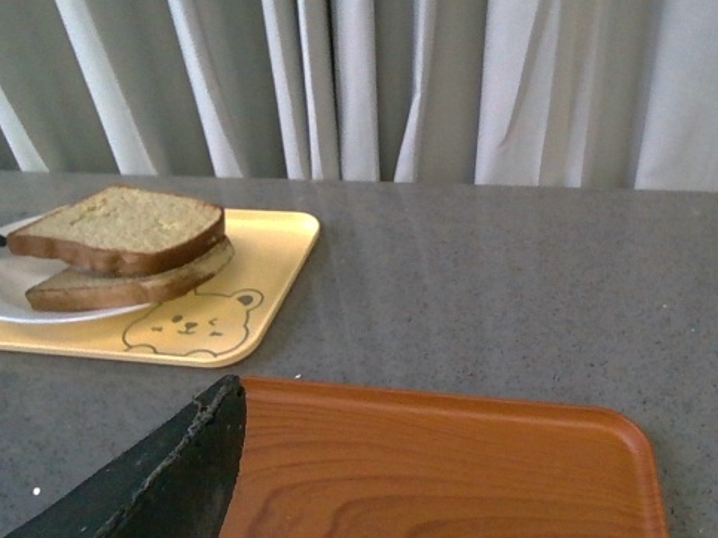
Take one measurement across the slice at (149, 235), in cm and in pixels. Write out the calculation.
True size ≈ 15.4 cm
Edges: (43, 217), (210, 246)
Size in pixels = √((210 - 43)² + (246 - 217)²) = 169 px
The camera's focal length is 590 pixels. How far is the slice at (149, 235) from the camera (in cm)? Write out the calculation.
Distance = focal length × true size / size in pixels = 590 × 15.4 / 169 = 53.8 cm
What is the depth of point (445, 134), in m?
0.680
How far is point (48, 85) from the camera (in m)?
0.719
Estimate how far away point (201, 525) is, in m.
0.083
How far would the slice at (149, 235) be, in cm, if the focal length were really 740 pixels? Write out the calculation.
Distance = focal length × true size / size in pixels = 740 × 15.4 / 169 = 67.4 cm
